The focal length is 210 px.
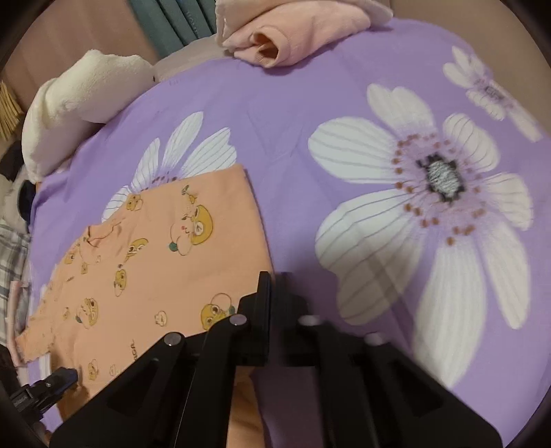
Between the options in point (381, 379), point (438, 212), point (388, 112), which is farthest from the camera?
point (388, 112)

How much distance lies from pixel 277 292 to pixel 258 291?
19mm

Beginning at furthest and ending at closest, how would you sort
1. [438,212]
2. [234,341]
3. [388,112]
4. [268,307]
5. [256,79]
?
[256,79], [388,112], [438,212], [268,307], [234,341]

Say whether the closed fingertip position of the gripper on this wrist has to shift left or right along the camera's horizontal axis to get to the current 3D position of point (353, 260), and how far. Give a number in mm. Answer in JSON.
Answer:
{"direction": "right", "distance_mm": 45}

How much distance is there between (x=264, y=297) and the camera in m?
0.094

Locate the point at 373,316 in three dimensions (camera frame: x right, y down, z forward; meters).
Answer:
(0.054, 0.050, 0.100)

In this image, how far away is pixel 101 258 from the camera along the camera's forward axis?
0.613ft

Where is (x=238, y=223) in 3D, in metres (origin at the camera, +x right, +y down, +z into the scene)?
(-0.026, -0.001, 0.143)

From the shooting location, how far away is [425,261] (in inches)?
4.14

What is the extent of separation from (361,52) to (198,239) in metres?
0.314

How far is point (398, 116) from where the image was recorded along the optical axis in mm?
164

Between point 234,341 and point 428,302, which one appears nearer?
point 234,341

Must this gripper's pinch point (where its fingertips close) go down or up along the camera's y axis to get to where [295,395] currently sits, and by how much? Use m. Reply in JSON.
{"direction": "down", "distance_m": 0.058}

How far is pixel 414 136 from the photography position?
0.152 m

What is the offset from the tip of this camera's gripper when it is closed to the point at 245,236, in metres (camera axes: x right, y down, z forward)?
(-0.021, -0.029, 0.008)

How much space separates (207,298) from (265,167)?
116 mm

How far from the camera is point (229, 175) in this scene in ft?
0.530

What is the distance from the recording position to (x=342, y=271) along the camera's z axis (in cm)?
11.9

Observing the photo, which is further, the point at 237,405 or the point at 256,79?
the point at 256,79

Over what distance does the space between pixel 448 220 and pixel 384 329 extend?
8.8 centimetres

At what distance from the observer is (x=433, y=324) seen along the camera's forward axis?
0.281 feet

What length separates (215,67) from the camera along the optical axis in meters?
0.266

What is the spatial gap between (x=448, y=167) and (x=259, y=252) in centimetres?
17.0

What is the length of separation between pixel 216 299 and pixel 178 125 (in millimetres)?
244

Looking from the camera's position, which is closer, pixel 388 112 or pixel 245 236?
pixel 245 236

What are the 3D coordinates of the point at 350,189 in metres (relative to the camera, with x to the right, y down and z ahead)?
(0.053, -0.025, 0.144)

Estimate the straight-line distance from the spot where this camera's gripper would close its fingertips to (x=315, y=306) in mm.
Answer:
29
